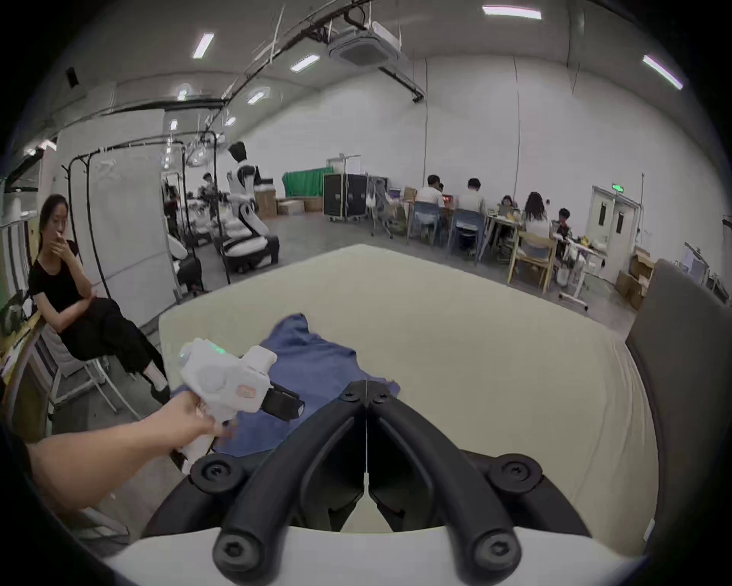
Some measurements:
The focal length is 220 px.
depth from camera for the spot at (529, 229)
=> 2.05 m
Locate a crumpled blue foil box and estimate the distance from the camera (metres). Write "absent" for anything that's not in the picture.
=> absent
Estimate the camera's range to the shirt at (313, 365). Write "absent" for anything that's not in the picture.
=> 0.57 m
